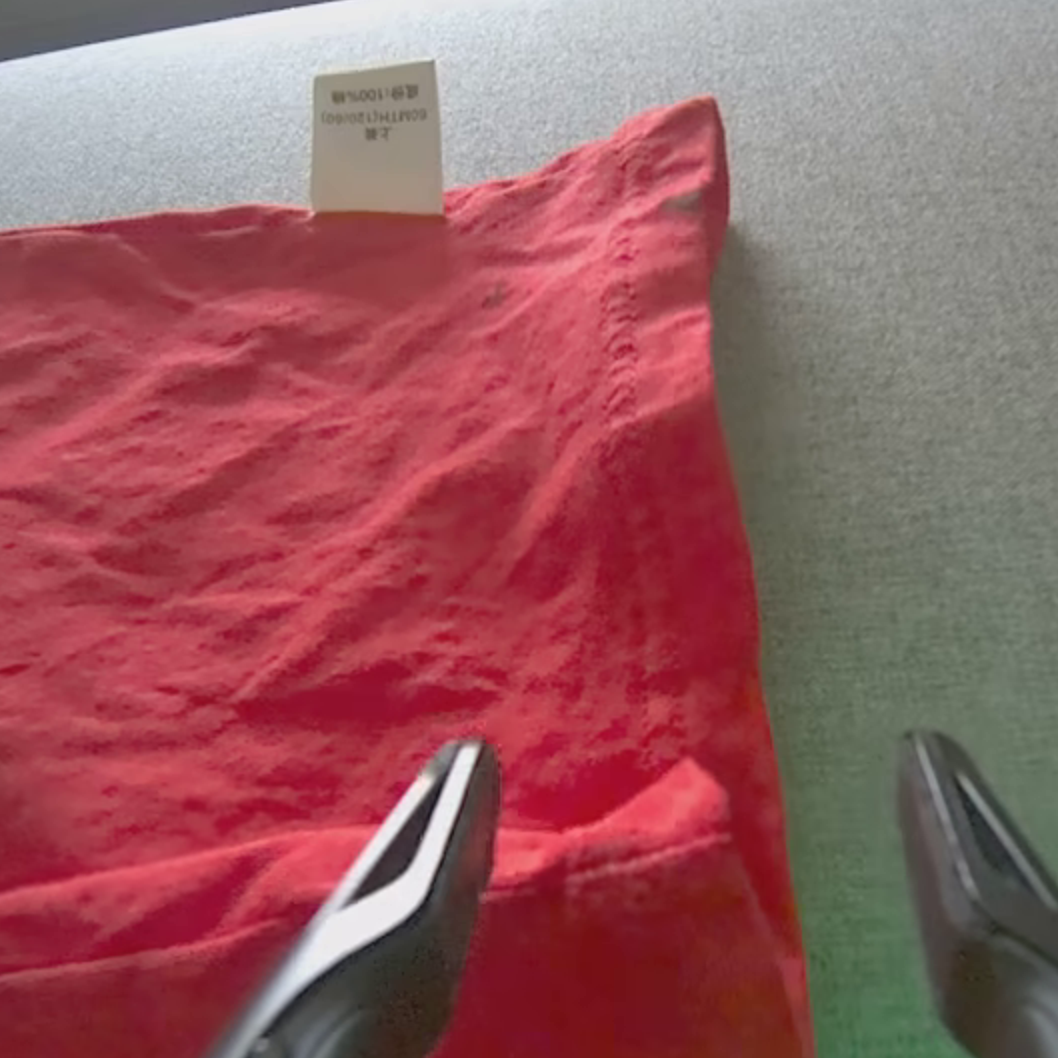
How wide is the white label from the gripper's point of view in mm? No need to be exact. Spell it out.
Twenty-seven millimetres.

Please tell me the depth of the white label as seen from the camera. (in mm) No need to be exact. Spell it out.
Two hundred three millimetres.

